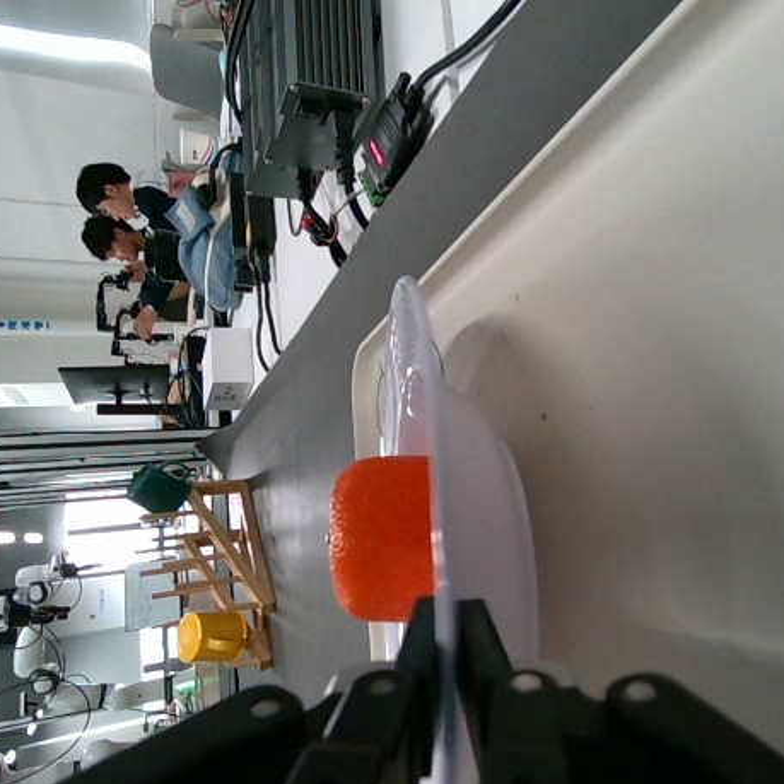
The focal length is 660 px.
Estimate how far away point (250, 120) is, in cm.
56.5
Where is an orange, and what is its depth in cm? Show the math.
Location: (380, 521)
Edges: (381, 458), (381, 620)
Size in the image = 620 - 458 = 162 px
Actual size ~ 5.1 cm
Depth = focal length * actual size / size in the image = 660 * 5.1 / 162 = 20.8 cm
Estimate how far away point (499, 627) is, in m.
0.15
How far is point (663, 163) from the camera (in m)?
0.18
